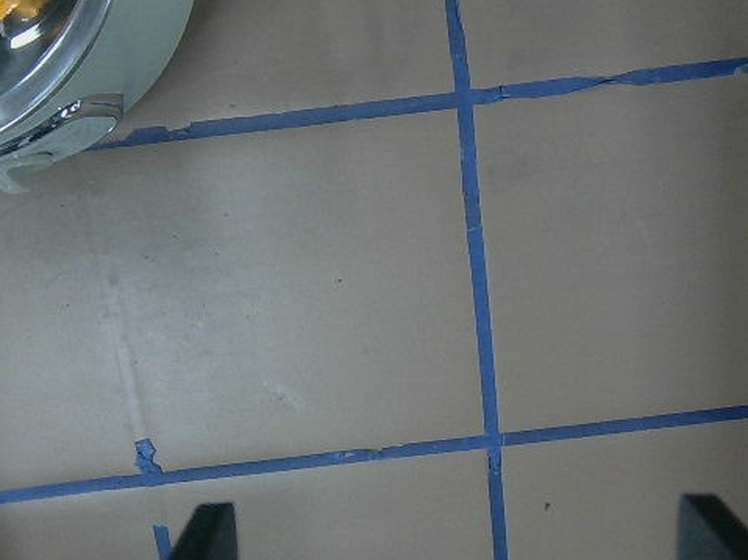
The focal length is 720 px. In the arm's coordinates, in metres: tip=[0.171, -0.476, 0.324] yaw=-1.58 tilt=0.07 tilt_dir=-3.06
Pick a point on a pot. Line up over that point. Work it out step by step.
Pot: pixel (8, 97)
Where the gripper would land: (414, 262)
Error right in the image ≈ -0.183 m
Error up in the image ≈ 0.104 m
Image right, in the arm's axes = (cos(yaw), sin(yaw)) = (cos(-1.58), sin(-1.58)) = (-0.009, -1.000)
Image up, in the arm's axes = (-sin(yaw), cos(yaw)) = (1.000, -0.009)
Move = error right * image right + error up * image up = -0.183 * (-0.009, -1.000) + 0.104 * (1.000, -0.009) = (0.106, 0.182) m
Goal = tip + move = (0.171, -0.476) + (0.106, 0.182) = (0.277, -0.294) m
Distance to move = sqrt(0.106^2 + 0.182^2) = 0.211 m
Lined up to begin with (within 0.02 m)? 0.211 >= 0.02, so no
